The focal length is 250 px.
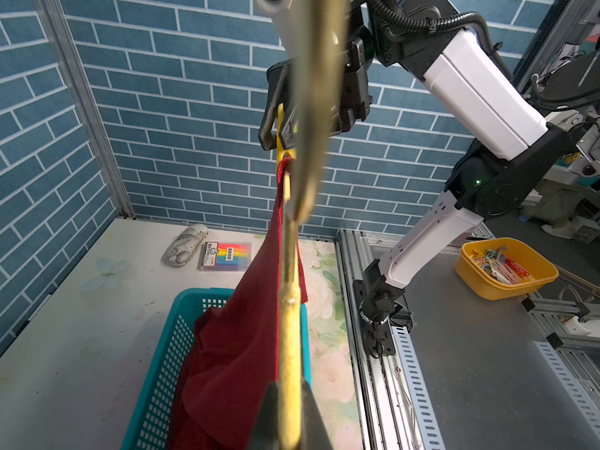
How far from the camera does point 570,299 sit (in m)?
0.785

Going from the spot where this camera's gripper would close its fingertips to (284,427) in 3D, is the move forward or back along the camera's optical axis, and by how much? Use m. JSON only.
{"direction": "back", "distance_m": 0.030}

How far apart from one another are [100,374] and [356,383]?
505 mm

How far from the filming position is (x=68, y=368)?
0.441 meters

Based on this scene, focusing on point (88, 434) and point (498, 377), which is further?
point (498, 377)

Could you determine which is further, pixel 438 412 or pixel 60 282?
pixel 60 282

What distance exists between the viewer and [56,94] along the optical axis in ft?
1.840

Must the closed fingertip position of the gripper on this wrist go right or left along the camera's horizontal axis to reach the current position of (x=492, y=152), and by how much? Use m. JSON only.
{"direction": "right", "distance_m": 0.269}

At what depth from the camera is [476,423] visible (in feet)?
1.628

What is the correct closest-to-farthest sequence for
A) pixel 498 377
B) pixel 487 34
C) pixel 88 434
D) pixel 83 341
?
pixel 487 34 < pixel 88 434 < pixel 83 341 < pixel 498 377

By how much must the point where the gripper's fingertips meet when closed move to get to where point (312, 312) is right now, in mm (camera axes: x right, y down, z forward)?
(33, 149, 526)

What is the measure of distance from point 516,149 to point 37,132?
33.79 inches

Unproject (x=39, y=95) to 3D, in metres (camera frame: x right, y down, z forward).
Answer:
(-0.550, -0.257, 0.520)

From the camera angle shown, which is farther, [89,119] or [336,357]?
[89,119]

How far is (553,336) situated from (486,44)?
73.4 cm

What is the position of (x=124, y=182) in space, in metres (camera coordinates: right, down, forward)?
(-0.536, -0.119, 0.748)

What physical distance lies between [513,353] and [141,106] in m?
1.087

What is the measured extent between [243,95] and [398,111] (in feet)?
1.265

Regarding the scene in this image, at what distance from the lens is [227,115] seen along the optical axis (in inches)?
25.68

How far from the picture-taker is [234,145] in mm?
698

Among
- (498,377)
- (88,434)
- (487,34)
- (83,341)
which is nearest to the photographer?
(487,34)

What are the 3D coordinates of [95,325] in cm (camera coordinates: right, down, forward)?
(-43.9, 20.1, 50.7)

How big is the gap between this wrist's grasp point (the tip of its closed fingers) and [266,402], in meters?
0.018

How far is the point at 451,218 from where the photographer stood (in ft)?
1.410

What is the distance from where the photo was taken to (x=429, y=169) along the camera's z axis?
76.0cm

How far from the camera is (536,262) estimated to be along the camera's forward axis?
2.610 ft

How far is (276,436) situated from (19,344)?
0.696 meters
